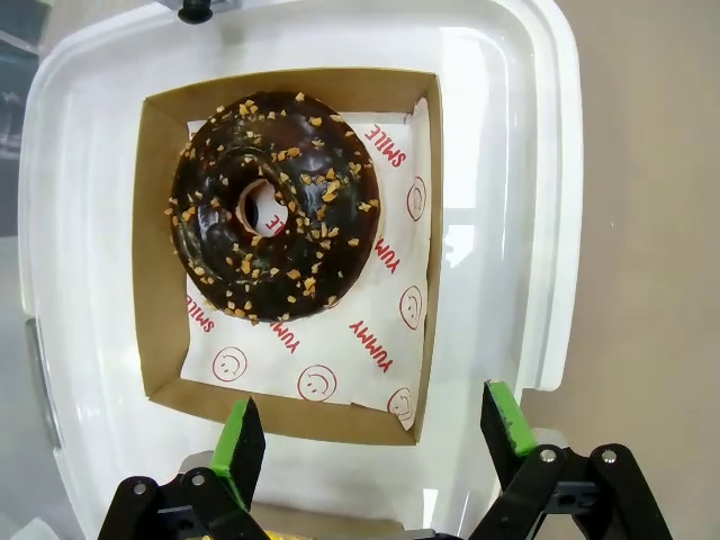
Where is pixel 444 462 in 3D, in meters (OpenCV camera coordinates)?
(0.043, 0.093, 0.183)

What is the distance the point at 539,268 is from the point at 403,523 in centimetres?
15.2

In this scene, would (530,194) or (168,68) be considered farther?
(168,68)

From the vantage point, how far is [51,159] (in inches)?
7.82

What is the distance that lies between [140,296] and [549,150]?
0.607ft

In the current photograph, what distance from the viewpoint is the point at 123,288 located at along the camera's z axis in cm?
20.3

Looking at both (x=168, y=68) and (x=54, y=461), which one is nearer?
(x=168, y=68)

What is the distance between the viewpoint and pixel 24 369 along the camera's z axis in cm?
20.1

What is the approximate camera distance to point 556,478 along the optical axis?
0.266 ft

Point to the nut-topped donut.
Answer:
(276,208)

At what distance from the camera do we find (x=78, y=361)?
0.218 metres

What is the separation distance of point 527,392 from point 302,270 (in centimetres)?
11.9

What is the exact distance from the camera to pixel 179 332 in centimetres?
19.1

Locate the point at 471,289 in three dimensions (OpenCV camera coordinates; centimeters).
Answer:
(4.9, 0.6, 17.0)

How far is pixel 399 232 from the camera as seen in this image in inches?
6.78

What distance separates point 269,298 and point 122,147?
0.133 m

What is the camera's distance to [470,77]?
15.6 cm

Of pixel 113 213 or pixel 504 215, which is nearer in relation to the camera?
pixel 504 215
